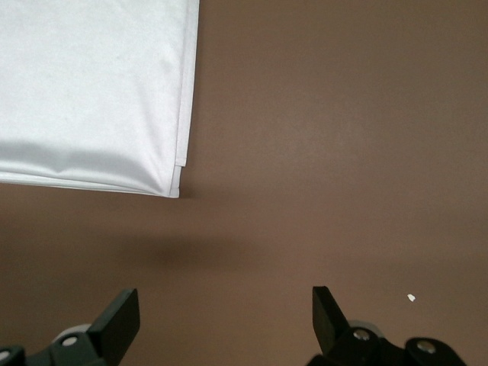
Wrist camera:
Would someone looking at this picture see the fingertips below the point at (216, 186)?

Yes.

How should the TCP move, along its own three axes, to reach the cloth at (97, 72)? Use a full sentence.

To touch the cloth at (97, 72), the robot must shift its gripper 16.1 cm left, 16.8 cm up and 20.1 cm forward.

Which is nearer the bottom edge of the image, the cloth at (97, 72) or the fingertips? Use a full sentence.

The fingertips are closer to the bottom edge than the cloth at (97, 72).

